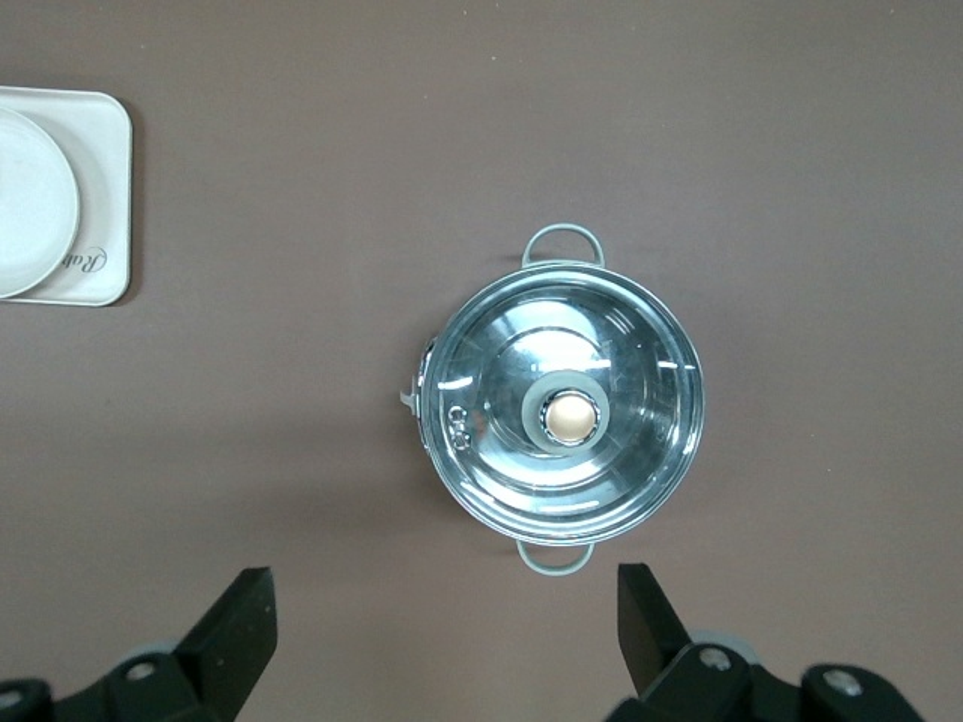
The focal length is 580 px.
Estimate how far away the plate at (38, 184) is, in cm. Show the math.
Physical size ≈ 16.0 cm
Edges: (39, 127), (39, 282)
Size in pixels = 282 - 127 = 155 px
Distance from the camera = focal length * physical size / size in pixels = 580 * 16.0 / 155 = 59.9 cm
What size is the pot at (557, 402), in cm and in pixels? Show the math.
Physical size ≈ 24.6 cm
Edges: (461, 505), (663, 304)
Size in pixels = sqrt((663 - 461)^2 + (505 - 304)^2) = 285 px
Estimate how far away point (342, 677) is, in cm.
64.5
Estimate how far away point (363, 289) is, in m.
0.619
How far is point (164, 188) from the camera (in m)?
0.612
